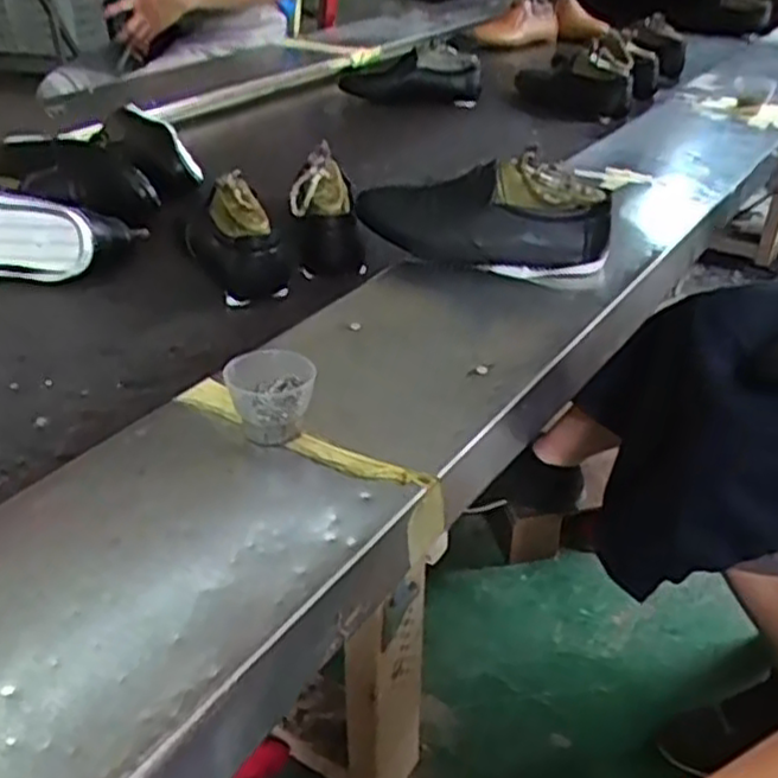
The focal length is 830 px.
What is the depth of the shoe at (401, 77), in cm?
154.8
